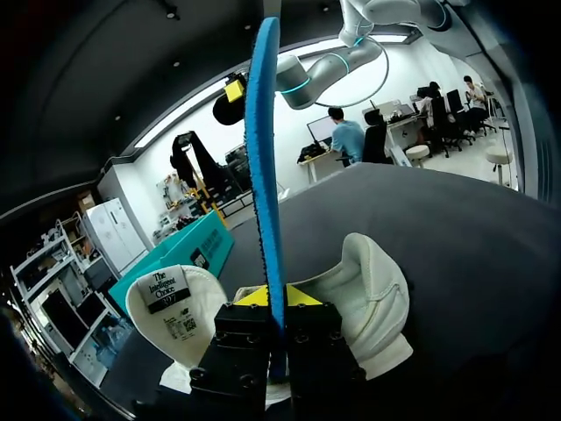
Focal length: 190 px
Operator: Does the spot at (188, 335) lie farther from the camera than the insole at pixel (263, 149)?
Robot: yep
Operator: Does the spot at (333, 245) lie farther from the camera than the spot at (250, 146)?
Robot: yep
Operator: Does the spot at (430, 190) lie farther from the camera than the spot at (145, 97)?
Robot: nope
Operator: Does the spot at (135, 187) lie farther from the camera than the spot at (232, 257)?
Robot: yep
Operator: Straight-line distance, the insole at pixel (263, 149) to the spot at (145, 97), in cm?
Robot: 373.6 centimeters
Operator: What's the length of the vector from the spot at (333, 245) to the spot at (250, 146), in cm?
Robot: 30.9 centimeters
